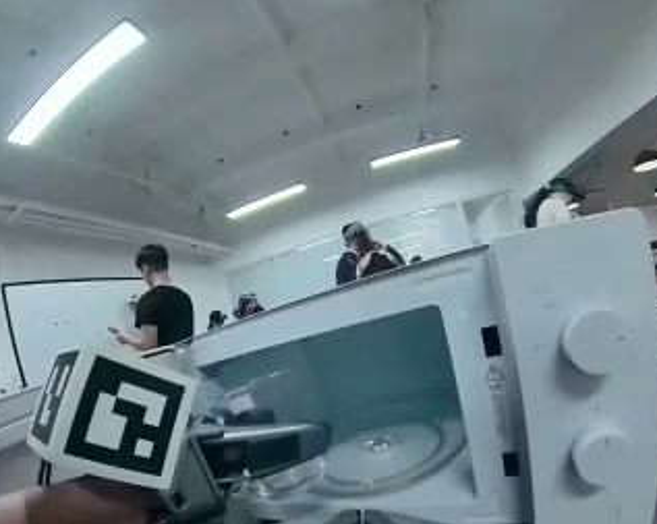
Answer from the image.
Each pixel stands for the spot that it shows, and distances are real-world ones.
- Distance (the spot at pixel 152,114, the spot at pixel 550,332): 441 cm
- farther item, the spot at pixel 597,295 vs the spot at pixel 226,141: the spot at pixel 226,141
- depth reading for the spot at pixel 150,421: 14 cm
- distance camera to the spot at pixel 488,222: 498 cm
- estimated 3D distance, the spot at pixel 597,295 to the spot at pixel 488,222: 548 cm
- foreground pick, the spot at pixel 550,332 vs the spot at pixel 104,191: the spot at pixel 550,332
